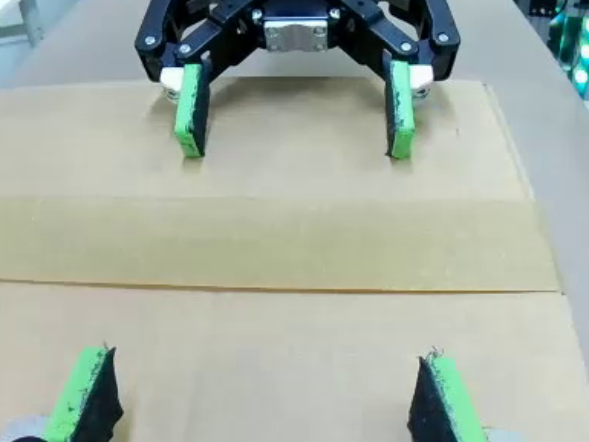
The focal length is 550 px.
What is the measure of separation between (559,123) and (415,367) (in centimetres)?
36.9

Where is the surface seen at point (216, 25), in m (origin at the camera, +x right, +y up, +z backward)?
(-0.038, 0.101, -0.269)

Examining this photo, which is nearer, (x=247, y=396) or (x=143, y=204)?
(x=247, y=396)

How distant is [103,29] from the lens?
26.19 inches

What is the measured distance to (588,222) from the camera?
1.169ft

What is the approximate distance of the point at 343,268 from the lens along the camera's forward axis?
7.79 inches

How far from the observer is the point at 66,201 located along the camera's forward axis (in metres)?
0.23

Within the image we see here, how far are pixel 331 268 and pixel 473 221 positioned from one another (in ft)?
0.21

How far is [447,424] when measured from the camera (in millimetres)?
117

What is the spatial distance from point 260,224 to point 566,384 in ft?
0.42

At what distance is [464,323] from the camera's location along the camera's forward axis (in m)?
0.18

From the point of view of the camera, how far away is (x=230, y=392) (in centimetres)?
16.1

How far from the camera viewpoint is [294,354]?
0.17 meters

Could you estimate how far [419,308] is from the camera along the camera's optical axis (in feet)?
0.60

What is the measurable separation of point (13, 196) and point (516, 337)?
0.22m

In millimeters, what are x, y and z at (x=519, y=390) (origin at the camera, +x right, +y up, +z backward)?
(71, -52, -158)

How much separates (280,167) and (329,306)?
0.260 ft

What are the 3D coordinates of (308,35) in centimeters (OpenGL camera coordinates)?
(0.8, 9.6, -27.6)

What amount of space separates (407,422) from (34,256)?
154mm

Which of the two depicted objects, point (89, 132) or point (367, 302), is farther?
point (89, 132)
